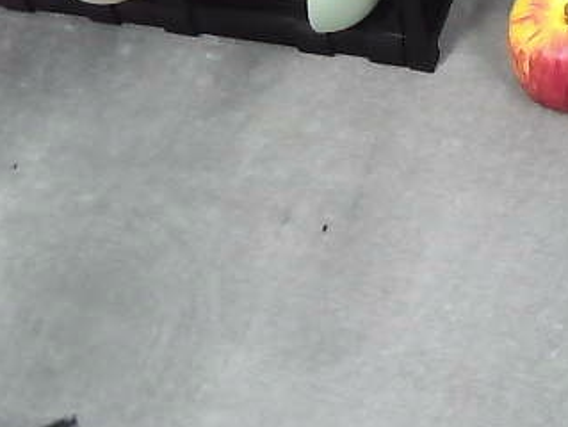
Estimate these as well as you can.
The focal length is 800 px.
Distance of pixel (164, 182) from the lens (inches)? Roughly 19.7 in
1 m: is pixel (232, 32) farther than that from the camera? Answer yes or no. No
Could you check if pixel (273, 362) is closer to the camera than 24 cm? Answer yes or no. No
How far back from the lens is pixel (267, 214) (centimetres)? Roughly 46.6 cm
